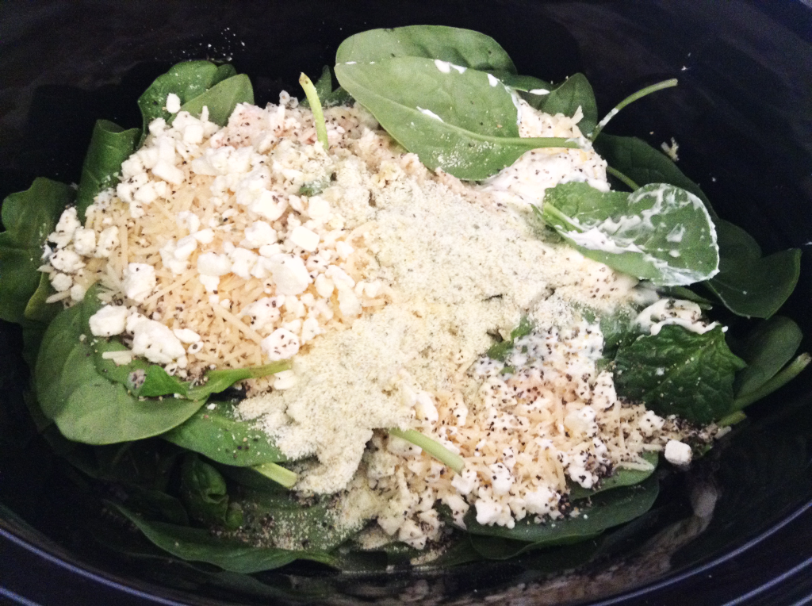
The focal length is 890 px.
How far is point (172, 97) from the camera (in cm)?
29.8
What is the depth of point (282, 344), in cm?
26.1
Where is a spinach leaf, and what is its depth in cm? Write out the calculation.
Pixel: (444, 113)
Endpoints: (335, 67), (576, 146)
Size in pixels = √((576 − 335)² + (146 − 67)²) = 254 px
Real size ≈ 8.5 cm
Depth = focal length × real size ÷ size in pixels = 890 × 8.5 ÷ 254 = 29.8 cm
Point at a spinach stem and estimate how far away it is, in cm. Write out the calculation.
Pixel: (631, 101)
Endpoints: (589, 133), (676, 78)
Size in pixels = √((676 − 589)² + (133 − 78)²) = 103 px
Real size ≈ 3.6 cm
Depth = focal length × real size ÷ size in pixels = 890 × 3.6 ÷ 103 = 31.1 cm
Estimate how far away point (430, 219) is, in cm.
27.8
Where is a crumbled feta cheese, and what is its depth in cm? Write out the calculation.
Pixel: (156, 342)
Endpoints: (132, 327), (180, 357)
Size in pixels = √((180 − 132)² + (357 − 327)²) = 57 px
Real size ≈ 1.6 cm
Depth = focal length × real size ÷ size in pixels = 890 × 1.6 ÷ 57 = 25.0 cm
